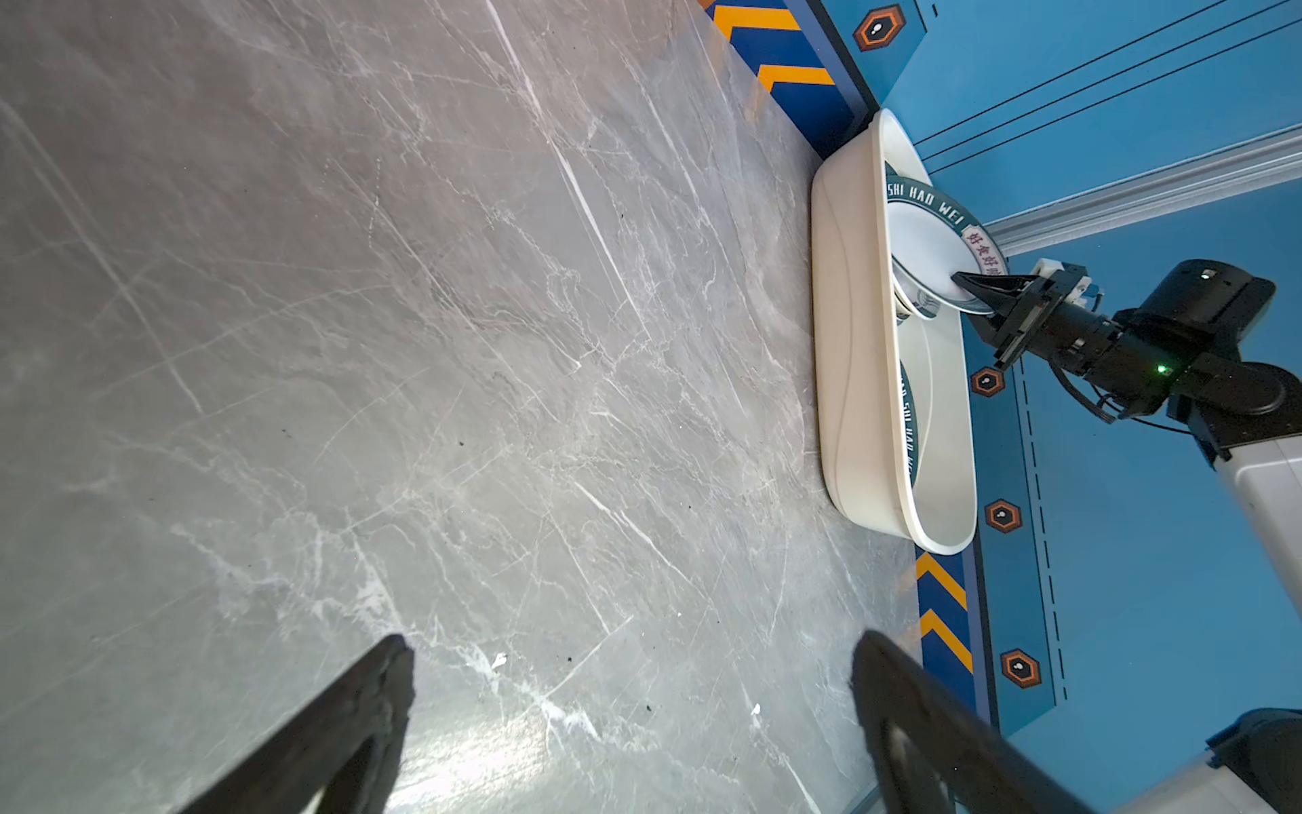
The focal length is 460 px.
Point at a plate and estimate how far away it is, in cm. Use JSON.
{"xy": [942, 241], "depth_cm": 58.4}
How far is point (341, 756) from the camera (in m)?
0.068
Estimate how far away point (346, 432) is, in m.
0.188
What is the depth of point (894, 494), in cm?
41.6
